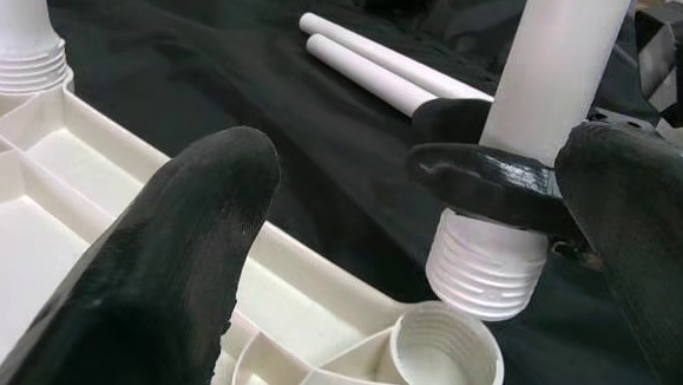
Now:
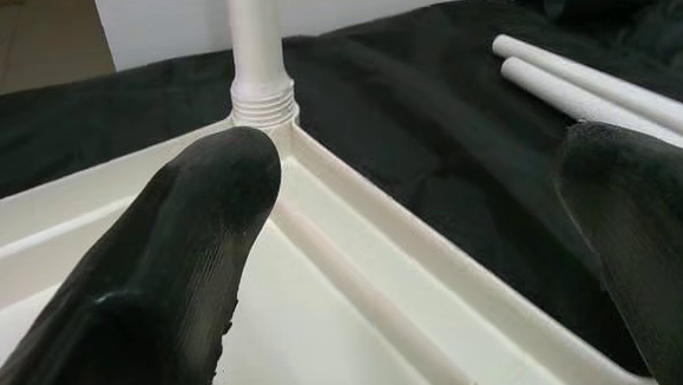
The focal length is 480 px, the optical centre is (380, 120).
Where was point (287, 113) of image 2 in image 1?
[55, 78]
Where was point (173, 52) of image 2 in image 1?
out of view
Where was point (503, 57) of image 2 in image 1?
[308, 33]
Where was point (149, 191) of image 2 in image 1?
on the gripper
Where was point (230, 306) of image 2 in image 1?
on the gripper
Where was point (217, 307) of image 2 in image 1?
on the gripper
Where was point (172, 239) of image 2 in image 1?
on the gripper
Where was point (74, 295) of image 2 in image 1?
on the gripper
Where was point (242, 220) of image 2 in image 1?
on the gripper
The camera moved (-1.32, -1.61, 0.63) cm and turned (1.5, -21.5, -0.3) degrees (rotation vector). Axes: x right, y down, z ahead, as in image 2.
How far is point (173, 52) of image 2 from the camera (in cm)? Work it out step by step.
Match in image 1: out of view, so can't triangulate
Depth ≈ 51.9 cm
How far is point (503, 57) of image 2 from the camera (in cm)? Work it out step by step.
Match in image 1: (308, 33)
Lens distortion: small
With the camera's turn undone = (308, 33) rotated by (-1.5, 21.5, 0.3) degrees = (491, 45)
Shift in x = 491 - 503 = -12 px
Pixels from centre = 491 - 380 = 111 px
Depth = (focal length · move right - pixels from centre · move ahead) / shift = (480 · (-1.32) - 111 · 0.63) / (-12) = (-633.6 - 69.93) / (-12) = -703.53 / (-12) = 58.6 cm
